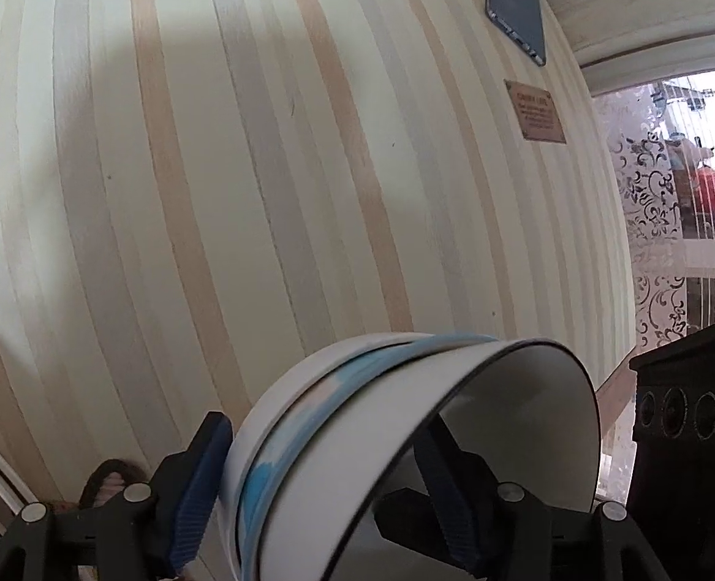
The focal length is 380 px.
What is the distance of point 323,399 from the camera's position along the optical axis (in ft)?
0.269

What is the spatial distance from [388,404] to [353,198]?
118 mm

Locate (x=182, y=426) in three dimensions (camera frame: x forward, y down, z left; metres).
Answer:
(0.131, 0.054, 0.069)

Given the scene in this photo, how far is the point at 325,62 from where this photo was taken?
16.3 cm

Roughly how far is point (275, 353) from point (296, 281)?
3.1 centimetres

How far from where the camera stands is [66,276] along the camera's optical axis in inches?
4.28

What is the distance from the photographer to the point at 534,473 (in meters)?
0.112

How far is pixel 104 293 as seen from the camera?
0.117 metres

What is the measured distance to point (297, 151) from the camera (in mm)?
156

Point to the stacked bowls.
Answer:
[412, 480]

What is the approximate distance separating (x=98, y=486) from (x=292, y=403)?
10.2 centimetres

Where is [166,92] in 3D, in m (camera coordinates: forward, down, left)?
(0.127, -0.085, 0.077)

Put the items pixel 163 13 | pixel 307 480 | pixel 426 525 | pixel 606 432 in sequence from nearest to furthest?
pixel 307 480 < pixel 426 525 < pixel 163 13 < pixel 606 432

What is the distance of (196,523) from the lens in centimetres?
7.0

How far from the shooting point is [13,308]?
9.7cm

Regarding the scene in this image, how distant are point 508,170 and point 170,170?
0.666ft

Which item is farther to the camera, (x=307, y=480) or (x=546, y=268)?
(x=546, y=268)
